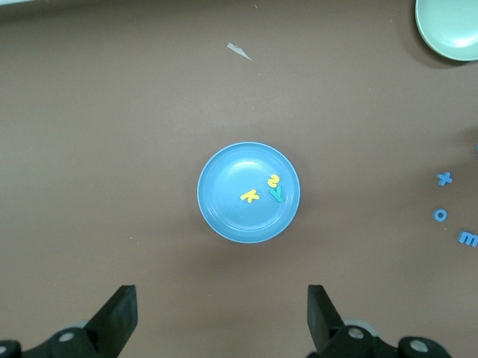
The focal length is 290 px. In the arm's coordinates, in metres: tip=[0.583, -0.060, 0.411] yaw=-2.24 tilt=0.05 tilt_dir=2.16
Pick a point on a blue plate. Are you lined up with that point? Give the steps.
Blue plate: pixel (248, 186)
Where the gripper would land: (239, 186)
Gap right in the image ≈ 0.018 m
Gap up in the image ≈ 0.000 m
Image right, in the arm's axes = (cos(yaw), sin(yaw)) = (cos(-2.24), sin(-2.24)) = (-0.620, -0.784)
Image up, in the arm's axes = (-sin(yaw), cos(yaw)) = (0.784, -0.620)
Move = gap right × image right + gap up × image up = 0.018 × (-0.620, -0.784) + 0.000 × (0.784, -0.620) = (-0.011, -0.014) m
Target = tip + move = (0.583, -0.060) + (-0.011, -0.014) = (0.572, -0.074) m
Distance to move = √((-0.011)² + (-0.014)²) = 0.018 m
Lined up (within 0.02 m)? 0.018 < 0.02, so yes
